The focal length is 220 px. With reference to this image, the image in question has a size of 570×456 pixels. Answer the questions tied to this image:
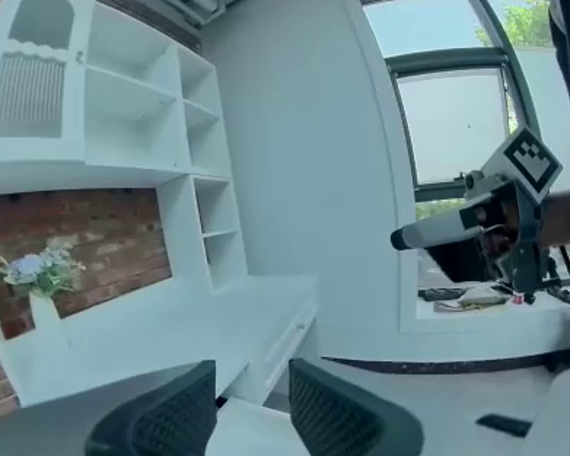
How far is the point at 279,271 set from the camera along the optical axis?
1.369m

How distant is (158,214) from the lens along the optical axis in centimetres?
99.0

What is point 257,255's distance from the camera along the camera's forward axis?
1410mm

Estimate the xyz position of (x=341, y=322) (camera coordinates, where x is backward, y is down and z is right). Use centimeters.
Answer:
(-126.2, 56.9, 35.8)

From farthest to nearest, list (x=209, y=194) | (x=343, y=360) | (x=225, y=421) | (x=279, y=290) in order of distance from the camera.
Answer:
1. (x=343, y=360)
2. (x=209, y=194)
3. (x=279, y=290)
4. (x=225, y=421)

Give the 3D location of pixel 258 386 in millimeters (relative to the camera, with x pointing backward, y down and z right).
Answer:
(-436, 372, -53)

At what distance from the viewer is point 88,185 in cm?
60.1

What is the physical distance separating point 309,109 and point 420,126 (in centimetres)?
73.9

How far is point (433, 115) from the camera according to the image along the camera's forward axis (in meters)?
1.268

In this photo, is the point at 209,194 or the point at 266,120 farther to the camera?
the point at 266,120

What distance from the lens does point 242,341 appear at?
0.494 m

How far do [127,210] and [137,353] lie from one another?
658 millimetres

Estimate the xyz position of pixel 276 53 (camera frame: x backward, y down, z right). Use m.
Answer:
(-1.265, -1.143, -0.026)

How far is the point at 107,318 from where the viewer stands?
0.603m

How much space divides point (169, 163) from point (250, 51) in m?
1.104

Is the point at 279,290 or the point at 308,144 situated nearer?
the point at 279,290

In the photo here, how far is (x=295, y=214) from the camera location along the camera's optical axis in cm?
130.6

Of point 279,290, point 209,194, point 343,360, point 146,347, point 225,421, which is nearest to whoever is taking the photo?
point 225,421

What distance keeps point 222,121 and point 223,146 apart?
14.3cm

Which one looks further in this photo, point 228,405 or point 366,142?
point 366,142

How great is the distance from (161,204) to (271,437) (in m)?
0.964

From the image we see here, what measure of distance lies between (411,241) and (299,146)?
1165 mm

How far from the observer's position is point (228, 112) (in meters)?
1.417
